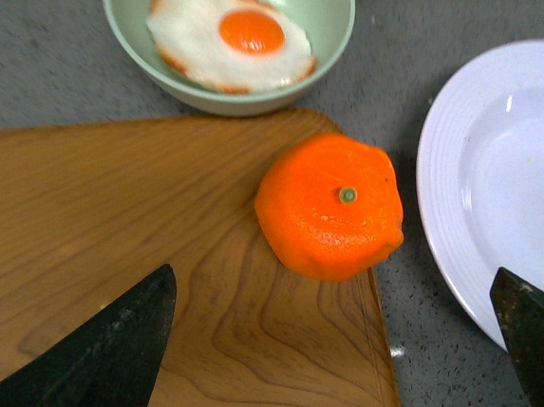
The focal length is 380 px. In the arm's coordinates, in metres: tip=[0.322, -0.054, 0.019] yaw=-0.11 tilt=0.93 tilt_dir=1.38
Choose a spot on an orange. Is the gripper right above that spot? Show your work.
Orange: at (328, 203)
Spot straight below the gripper: (288, 325)
Error right in the picture ≈ 0.010 m
Error up in the picture ≈ 0.046 m
Picture right, in the arm's axes = (cos(yaw), sin(yaw)) = (cos(-0.11), sin(-0.11)) = (0.994, -0.110)
Picture up, in the arm's axes = (-sin(yaw), cos(yaw)) = (0.110, 0.994)
Move = error right × picture right + error up × picture up = 0.010 × (0.994, -0.110) + 0.046 × (0.110, 0.994) = (0.015, 0.045) m
Target = tip + move = (0.322, -0.054) + (0.015, 0.045) = (0.337, -0.009) m
Length of the move = √(0.015² + 0.045²) = 0.047 m
Lined up (within 0.02 m)? 0.047 ≥ 0.02, so no
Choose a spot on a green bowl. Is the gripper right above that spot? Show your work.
Green bowl: at (320, 4)
Spot straight below the gripper: (288, 325)
Error right in the picture ≈ 0.010 m
Error up in the picture ≈ 0.188 m
Picture right, in the arm's axes = (cos(yaw), sin(yaw)) = (cos(-0.11), sin(-0.11)) = (0.994, -0.110)
Picture up, in the arm's axes = (-sin(yaw), cos(yaw)) = (0.110, 0.994)
Move = error right × picture right + error up × picture up = 0.010 × (0.994, -0.110) + 0.188 × (0.110, 0.994) = (0.031, 0.186) m
Target = tip + move = (0.322, -0.054) + (0.031, 0.186) = (0.353, 0.132) m
Length of the move = √(0.031² + 0.186²) = 0.189 m
Lined up (within 0.02 m)? 0.189 ≥ 0.02, so no
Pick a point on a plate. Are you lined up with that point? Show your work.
Plate: at (508, 160)
Spot straight below the gripper: (288, 325)
Error right in the picture ≈ 0.148 m
Error up in the picture ≈ 0.112 m
Picture right, in the arm's axes = (cos(yaw), sin(yaw)) = (cos(-0.11), sin(-0.11)) = (0.994, -0.110)
Picture up, in the arm's axes = (-sin(yaw), cos(yaw)) = (0.110, 0.994)
Move = error right × picture right + error up × picture up = 0.148 × (0.994, -0.110) + 0.112 × (0.110, 0.994) = (0.159, 0.095) m
Target = tip + move = (0.322, -0.054) + (0.159, 0.095) = (0.481, 0.041) m
Length of the move = √(0.159² + 0.095²) = 0.185 m
Lined up (within 0.02 m)? 0.185 ≥ 0.02, so no
